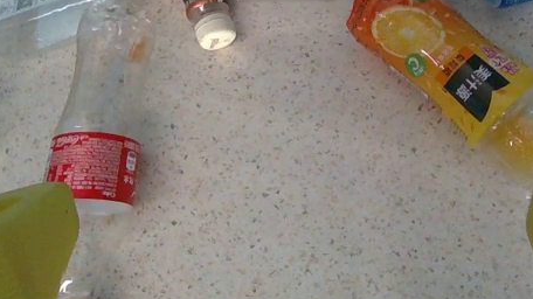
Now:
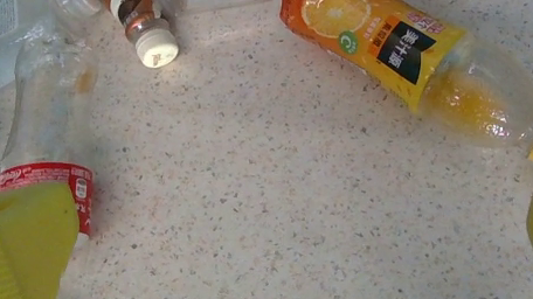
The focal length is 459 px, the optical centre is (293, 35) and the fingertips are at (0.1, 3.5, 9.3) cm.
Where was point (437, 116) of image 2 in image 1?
[492, 152]
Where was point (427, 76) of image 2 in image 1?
[495, 116]
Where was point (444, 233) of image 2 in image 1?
[482, 267]
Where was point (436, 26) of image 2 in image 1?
[510, 65]
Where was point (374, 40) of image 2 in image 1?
[444, 68]
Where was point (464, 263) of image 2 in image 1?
out of view
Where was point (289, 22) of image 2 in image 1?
[355, 31]
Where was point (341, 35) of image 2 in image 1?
[410, 56]
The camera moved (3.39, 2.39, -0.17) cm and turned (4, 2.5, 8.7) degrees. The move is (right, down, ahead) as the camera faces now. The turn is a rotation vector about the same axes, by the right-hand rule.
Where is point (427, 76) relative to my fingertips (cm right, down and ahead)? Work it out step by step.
In image 1: (495, 116)
Lens distortion: small
With the camera's turn undone = (495, 116) rotated by (-4, -2.5, -8.7) degrees = (486, 118)
Parallax in x = 486 − 427 = 59 px
Pixels from centre = 486 − 293 = 193 px
Depth = (focal length × move right − pixels from centre × move ahead) / parallax = (459 × 3.39 − 193 × (-0.17)) / 59 = (1556.01 − (-32.81)) / 59 = 1588.82 / 59 = 26.9 cm
Right of the camera = (x − centre x) × depth / focal length = (427 − 293) × 26.9 / 459 = 7.9 cm
Down from the camera = (y − centre y) × depth / focal length = (76 − 35) × 26.9 / 459 = 2.4 cm
From the fingertips = (right, down, depth) − fingertips = (7.9, 2.4, 26.9) − (0.1, 3.5, 9.3) = (7.8, -1.1, 17.6) cm
Between the fingers? no
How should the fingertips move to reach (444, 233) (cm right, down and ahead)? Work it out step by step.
In image 1: (482, 267)
Lens distortion: small
With the camera's turn undone = (482, 267) rotated by (-4, -2.5, -8.7) degrees = (501, 273)
Parallax in x = 501 − 444 = 57 px
Pixels from centre = 501 − 293 = 208 px
Depth = (focal length × move right − pixels from centre × move ahead) / parallax = (459 × 3.39 − 208 × (-0.17)) / 57 = (1556.01 − (-35.36)) / 57 = 1591.37 / 57 = 27.9 cm
Right of the camera = (x − centre x) × depth / focal length = (444 − 293) × 27.9 / 459 = 9.2 cm
Down from the camera = (y − centre y) × depth / focal length = (233 − 35) × 27.9 / 459 = 12.0 cm
From the fingertips = (right, down, depth) − fingertips = (9.2, 12.0, 27.9) − (0.1, 3.5, 9.3) = (9.1, 8.5, 18.6) cm
Between the fingers? no
